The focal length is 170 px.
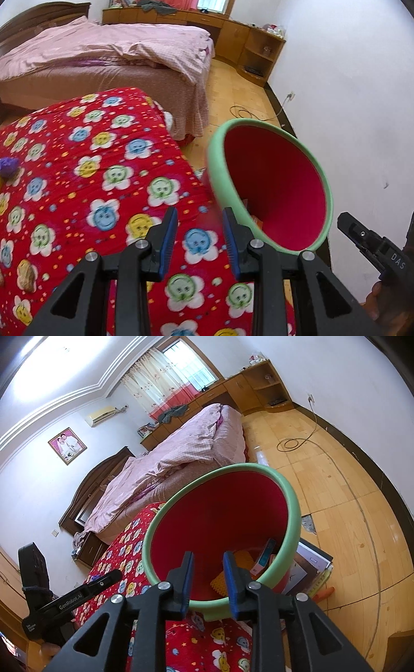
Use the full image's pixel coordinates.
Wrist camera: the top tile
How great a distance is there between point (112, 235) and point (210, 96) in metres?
1.638

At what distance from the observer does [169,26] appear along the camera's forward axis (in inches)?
57.16

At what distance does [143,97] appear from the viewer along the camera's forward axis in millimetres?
312

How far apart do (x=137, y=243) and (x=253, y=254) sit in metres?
0.057

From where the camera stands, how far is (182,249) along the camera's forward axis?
0.514 ft

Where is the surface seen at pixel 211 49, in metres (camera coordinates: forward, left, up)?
(1.501, -0.055, 1.238)

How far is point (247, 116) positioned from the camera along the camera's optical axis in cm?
150.9

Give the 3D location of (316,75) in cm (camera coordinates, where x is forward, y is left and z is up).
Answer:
(108.1, -93.0, 77.5)

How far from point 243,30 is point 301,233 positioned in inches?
113.11

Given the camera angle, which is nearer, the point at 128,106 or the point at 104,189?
the point at 104,189

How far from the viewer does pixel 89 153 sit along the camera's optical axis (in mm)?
196

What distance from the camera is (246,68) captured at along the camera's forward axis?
2256 mm

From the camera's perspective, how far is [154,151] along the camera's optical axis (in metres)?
0.222

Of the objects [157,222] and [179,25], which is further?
[179,25]

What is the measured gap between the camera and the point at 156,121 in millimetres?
270

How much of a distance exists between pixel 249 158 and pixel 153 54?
2.065 feet

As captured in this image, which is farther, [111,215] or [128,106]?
[128,106]
